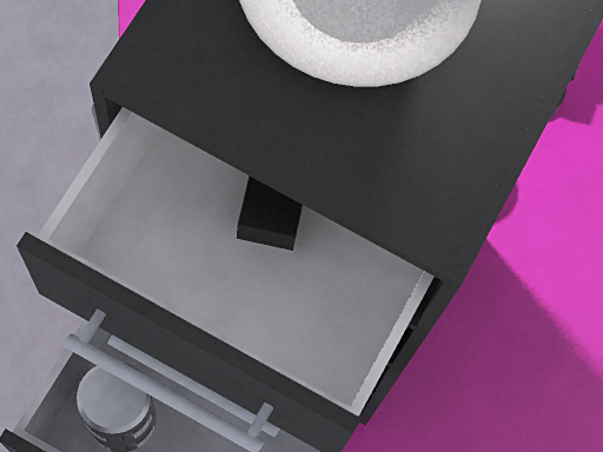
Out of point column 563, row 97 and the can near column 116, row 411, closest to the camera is the can near column 116, row 411.
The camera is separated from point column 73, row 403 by 128 centimetres.
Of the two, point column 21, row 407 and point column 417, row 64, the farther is point column 21, row 407.
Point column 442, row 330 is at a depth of 149 centimetres.
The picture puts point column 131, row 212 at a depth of 105 centimetres.
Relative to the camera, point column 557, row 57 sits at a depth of 96 centimetres.
